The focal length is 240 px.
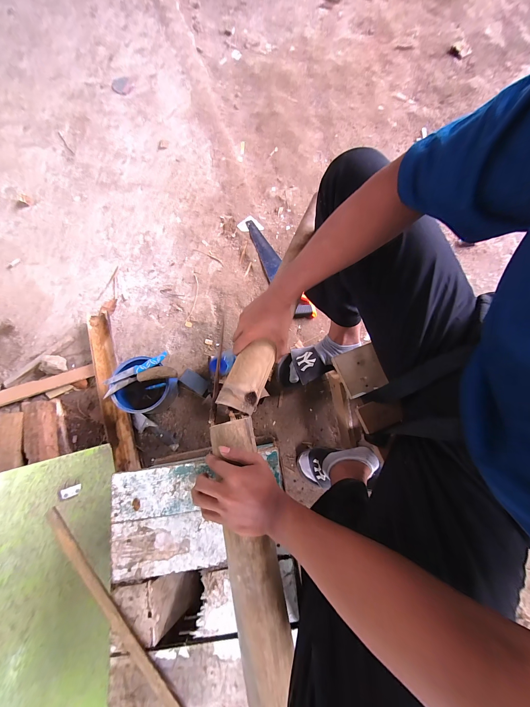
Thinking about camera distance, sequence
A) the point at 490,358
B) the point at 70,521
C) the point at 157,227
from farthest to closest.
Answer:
the point at 157,227
the point at 70,521
the point at 490,358

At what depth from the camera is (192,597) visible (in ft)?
1.451

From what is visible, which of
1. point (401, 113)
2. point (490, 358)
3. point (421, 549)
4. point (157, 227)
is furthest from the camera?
point (401, 113)

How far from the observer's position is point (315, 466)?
0.704 metres

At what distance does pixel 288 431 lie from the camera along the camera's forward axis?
2.476 feet

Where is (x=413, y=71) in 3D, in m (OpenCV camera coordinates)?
(0.829, -1.572, 1.352)

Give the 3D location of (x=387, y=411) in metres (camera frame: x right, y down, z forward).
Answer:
(0.264, 0.124, 0.523)

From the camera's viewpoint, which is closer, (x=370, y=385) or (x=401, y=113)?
(x=370, y=385)

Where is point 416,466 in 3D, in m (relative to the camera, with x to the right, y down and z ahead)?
(0.232, 0.172, 0.370)

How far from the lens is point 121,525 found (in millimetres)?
398

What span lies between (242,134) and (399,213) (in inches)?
45.40

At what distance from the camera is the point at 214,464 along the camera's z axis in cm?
37.3

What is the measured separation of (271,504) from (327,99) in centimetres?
171.7

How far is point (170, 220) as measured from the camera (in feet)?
3.079

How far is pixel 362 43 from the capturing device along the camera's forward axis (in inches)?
54.69

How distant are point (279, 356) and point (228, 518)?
27.3 centimetres

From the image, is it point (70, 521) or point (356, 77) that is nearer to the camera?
point (70, 521)

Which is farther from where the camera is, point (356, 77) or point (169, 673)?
point (356, 77)

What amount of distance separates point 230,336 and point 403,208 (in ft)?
2.009

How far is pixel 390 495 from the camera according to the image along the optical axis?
41.3 cm

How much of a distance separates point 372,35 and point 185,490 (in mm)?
2422

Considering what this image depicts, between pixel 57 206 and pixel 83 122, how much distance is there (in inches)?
17.62

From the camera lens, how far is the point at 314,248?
0.378 metres
